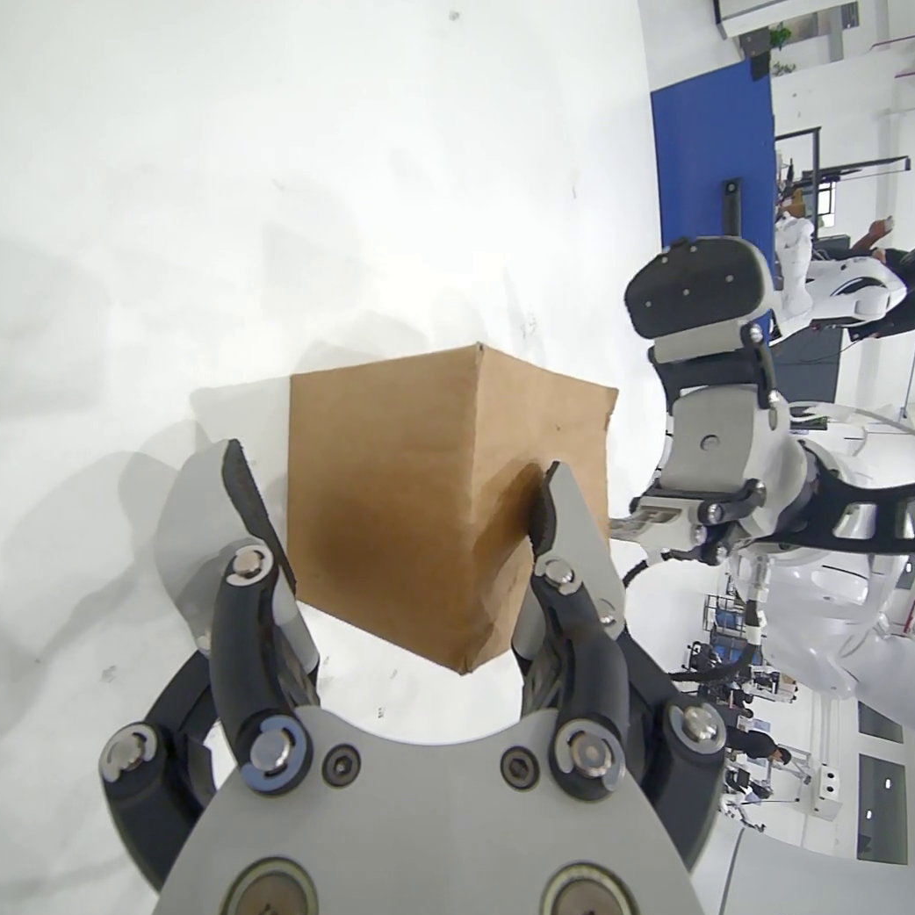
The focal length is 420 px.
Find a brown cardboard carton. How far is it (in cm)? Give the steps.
Location: (418, 464)
Opposite edges: (435, 661), (456, 349)
Apparent size = √((456 - 435)² + (661 - 349)²) = 313 px
Physical size ≈ 8.2 cm
Distance from the camera = focal length × physical size / apparent size = 420 × 8.2 / 313 = 11.0 cm
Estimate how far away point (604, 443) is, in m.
0.168
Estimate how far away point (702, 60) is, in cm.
357.0
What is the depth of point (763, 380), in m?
0.180
